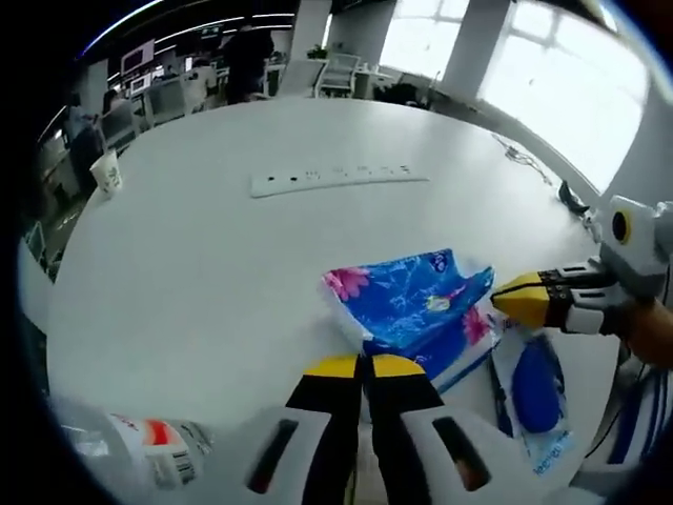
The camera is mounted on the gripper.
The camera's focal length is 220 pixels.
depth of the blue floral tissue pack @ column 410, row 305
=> 147 millimeters.
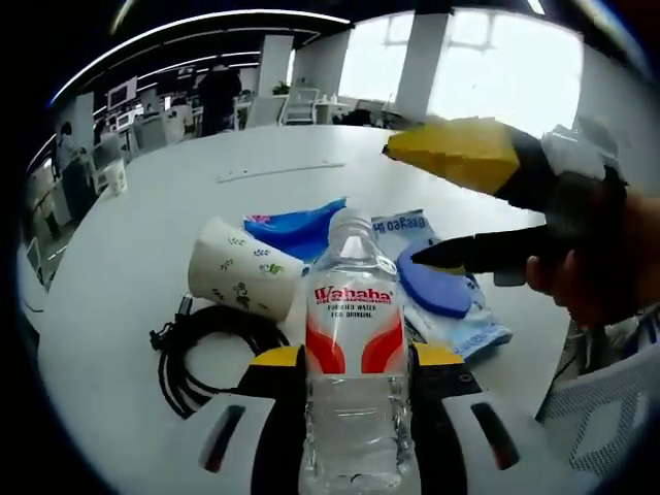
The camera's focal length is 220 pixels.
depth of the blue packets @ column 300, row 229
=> 243 millimeters.
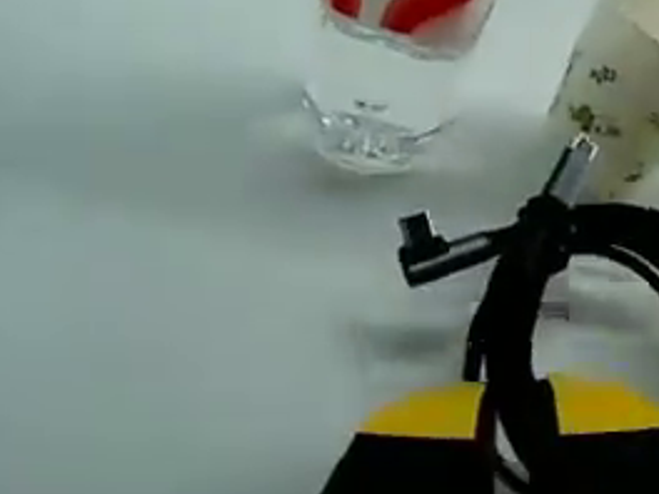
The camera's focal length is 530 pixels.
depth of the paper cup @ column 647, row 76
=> 138 millimeters.
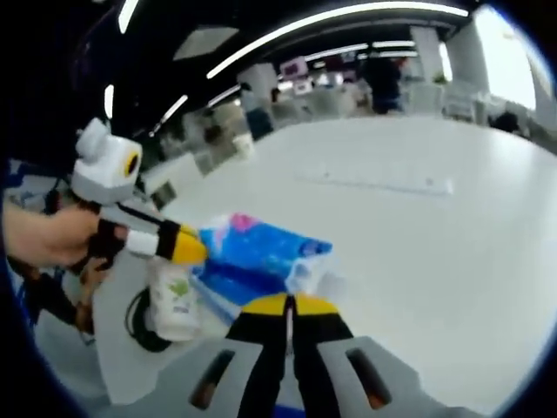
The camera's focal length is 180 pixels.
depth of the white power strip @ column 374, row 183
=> 294 millimeters.
